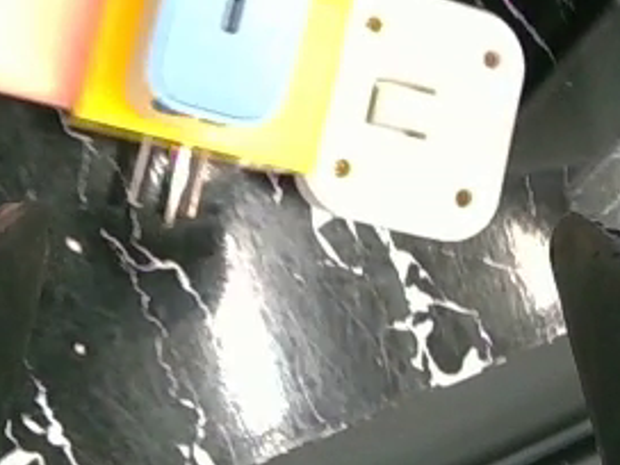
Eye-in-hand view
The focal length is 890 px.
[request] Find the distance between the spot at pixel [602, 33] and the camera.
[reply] About 28.4cm.
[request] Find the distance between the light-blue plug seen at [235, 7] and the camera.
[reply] About 16.6cm.
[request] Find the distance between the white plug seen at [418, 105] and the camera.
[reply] About 24.0cm.
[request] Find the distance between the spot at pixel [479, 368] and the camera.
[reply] About 30.3cm.
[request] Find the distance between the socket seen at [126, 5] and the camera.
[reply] About 20.3cm.
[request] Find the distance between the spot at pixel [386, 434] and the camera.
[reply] About 29.7cm.
